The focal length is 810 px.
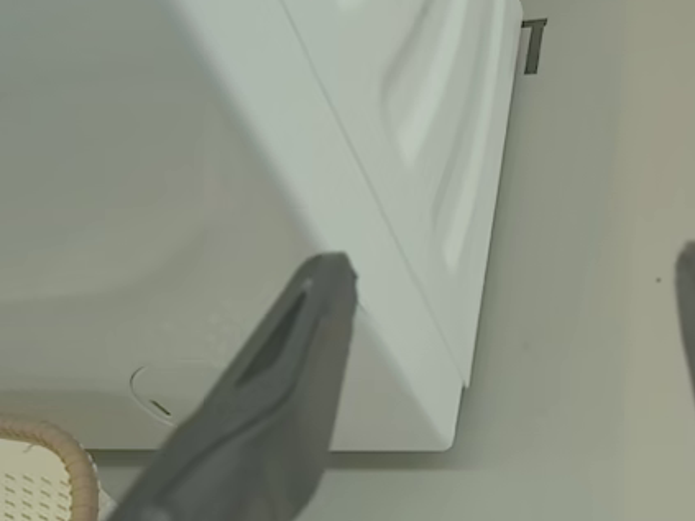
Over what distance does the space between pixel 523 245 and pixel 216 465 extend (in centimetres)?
50.6

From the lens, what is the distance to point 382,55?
38.2 cm

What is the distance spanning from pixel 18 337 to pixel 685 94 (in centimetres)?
47.2

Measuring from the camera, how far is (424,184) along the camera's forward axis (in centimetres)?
43.0

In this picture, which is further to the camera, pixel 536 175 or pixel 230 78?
pixel 536 175

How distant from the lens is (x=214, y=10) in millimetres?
260

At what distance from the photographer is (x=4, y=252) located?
383 mm

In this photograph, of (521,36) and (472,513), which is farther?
(521,36)

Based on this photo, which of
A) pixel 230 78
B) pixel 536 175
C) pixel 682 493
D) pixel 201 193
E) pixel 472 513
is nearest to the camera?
pixel 230 78

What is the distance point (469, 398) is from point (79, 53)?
0.328 m

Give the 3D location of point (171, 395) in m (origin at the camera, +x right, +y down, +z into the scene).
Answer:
(-0.091, 0.071, 0.479)

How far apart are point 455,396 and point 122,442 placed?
218 mm

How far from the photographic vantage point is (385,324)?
1.254 feet

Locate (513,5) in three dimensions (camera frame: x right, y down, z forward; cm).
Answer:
(13.9, -21.5, 66.1)

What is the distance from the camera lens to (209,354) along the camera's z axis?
42.9 cm

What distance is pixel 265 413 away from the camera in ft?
0.273

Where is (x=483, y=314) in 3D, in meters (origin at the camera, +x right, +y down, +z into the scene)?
(0.092, 0.037, 0.548)

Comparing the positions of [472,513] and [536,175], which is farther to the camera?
[536,175]

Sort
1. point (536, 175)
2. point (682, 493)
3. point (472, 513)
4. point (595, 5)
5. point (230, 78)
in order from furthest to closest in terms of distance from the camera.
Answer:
1. point (595, 5)
2. point (536, 175)
3. point (472, 513)
4. point (682, 493)
5. point (230, 78)

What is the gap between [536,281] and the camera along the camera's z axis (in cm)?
54.5

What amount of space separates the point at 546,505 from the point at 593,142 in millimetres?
275

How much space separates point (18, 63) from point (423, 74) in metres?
0.220

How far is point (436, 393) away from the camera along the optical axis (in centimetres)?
43.7
